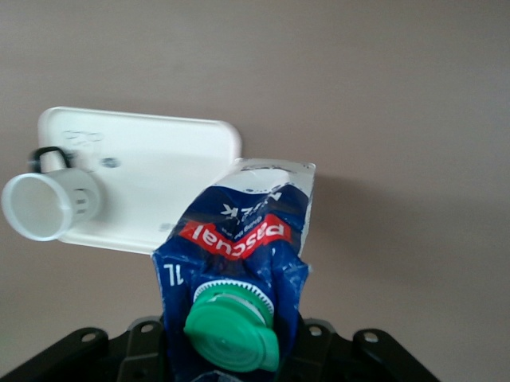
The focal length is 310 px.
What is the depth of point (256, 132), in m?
0.445
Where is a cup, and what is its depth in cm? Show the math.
Pixel: (43, 203)
Endpoints: (21, 234), (77, 169)
Apparent span = sqrt((77 - 21)^2 + (234 - 169)^2) = 86 px
True span ≈ 11.6 cm
Distance from the camera = focal length * true span / apparent span = 310 * 11.6 / 86 = 41.8 cm
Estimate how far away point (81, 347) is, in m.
0.103
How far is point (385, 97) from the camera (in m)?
0.415
